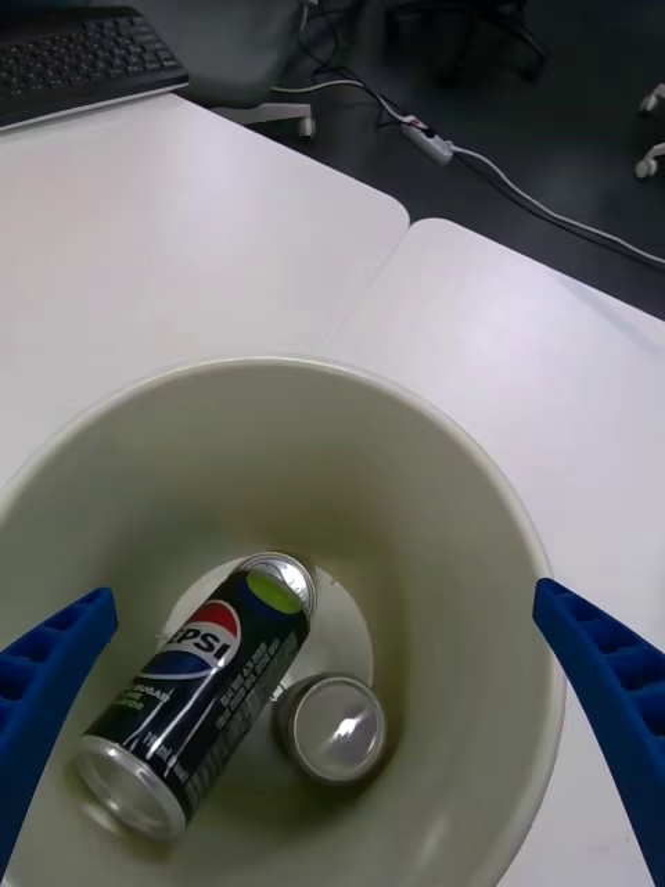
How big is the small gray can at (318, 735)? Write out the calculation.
True span ~ 5.3 cm
Endpoints: (284, 753), (380, 705)
Span in pixels = sqrt((380 - 284)**2 + (753 - 705)**2) = 107 px
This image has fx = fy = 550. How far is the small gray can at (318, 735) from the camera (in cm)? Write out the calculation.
Distance = focal length * true span / span in pixels = 550 * 5.3 / 107 = 27.2 cm
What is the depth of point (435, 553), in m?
0.265
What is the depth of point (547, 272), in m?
0.588
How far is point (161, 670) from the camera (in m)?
0.238
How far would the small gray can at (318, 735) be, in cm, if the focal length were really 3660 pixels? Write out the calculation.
Distance = focal length * true span / span in pixels = 3660 * 5.3 / 107 = 181.3 cm
